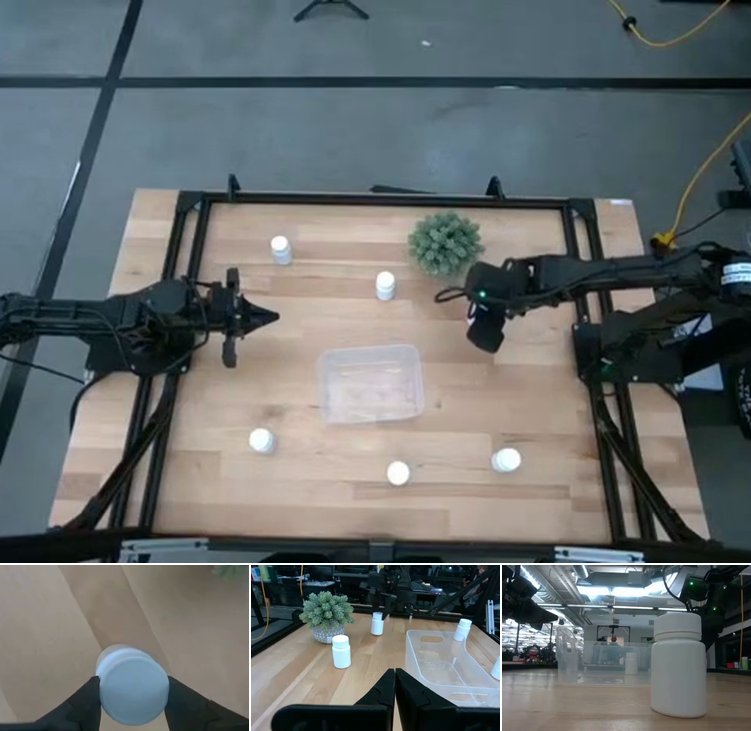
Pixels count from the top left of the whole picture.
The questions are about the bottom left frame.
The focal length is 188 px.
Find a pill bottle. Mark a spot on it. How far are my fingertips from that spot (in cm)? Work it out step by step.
Where the fingertips would meet: at (131, 687), depth ~ 10.9 cm
Pill bottle: at (132, 690), depth ~ 8.7 cm
Ahead = object depth - fingertip depth = 8.7 - 10.9 = -2.2 cm
Right of the fingertips ~ -0.2 cm
Down from the fingertips ~ -0.3 cm
Straight-line distance = sqrt(ahead**2 + right**2 + down**2) = sqrt((-2.2)**2 + (-0.2)**2 + (-0.3)**2) = 2.2 cm
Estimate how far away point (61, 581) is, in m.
0.154
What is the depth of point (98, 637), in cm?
15.8
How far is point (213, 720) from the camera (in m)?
0.059
